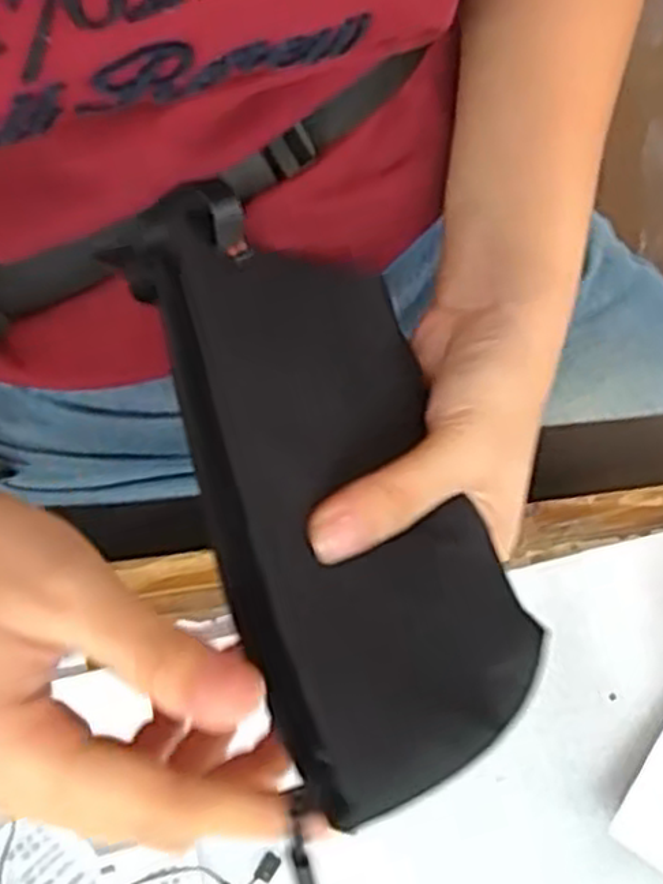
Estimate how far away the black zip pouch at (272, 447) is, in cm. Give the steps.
Edge pixels: (188, 188), (455, 773)
Real size ≈ 19.4 cm
Size in pixels = √((455 - 188)² + (773 - 188)²) = 643 px
Focal length ≈ 900 px
Distance = focal length · real size / size in pixels = 900 · 19.4 / 643 = 27.2 cm
